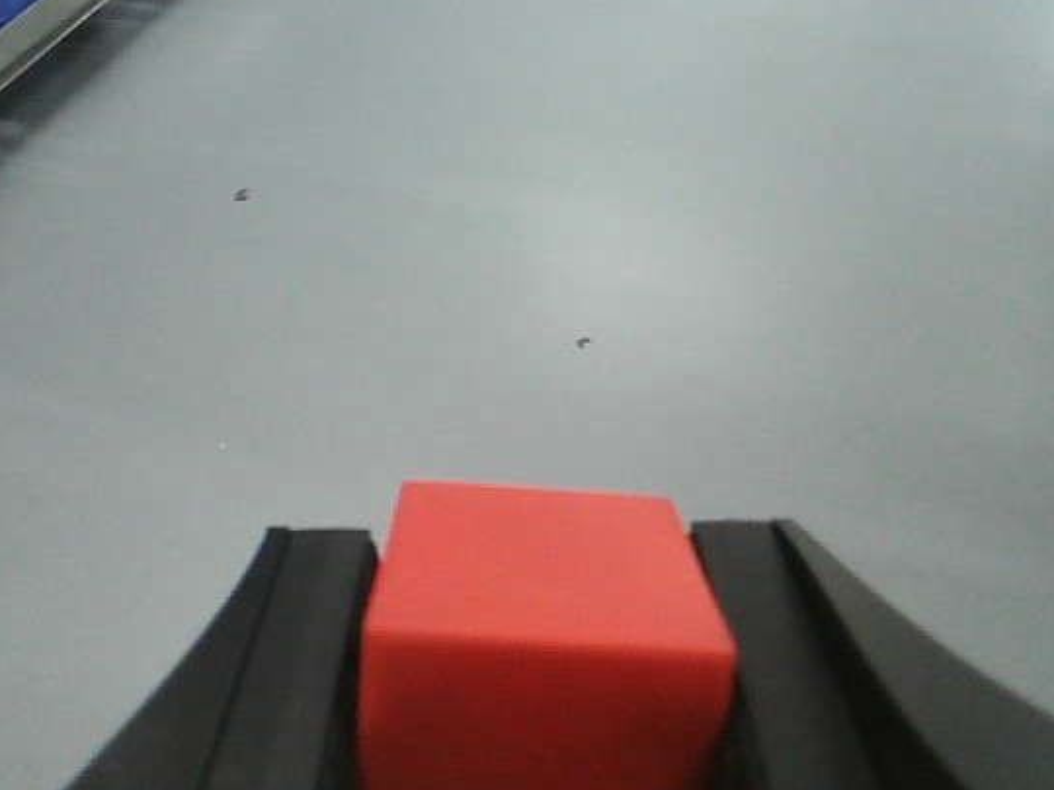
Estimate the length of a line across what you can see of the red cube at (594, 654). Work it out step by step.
Real span: about 3.4 cm
Opposite edges: (364, 654), (734, 654)
Apparent span = 734 - 364 = 370 px
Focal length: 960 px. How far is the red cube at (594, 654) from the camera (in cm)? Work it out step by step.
Distance = focal length * real span / apparent span = 960 * 3.4 / 370 = 8.8 cm
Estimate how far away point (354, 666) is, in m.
0.10
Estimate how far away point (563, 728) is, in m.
0.09
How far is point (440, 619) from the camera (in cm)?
9.0
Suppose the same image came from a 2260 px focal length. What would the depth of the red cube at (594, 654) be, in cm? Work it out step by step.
Distance = focal length * real span / apparent span = 2260 * 3.4 / 370 = 20.8 cm
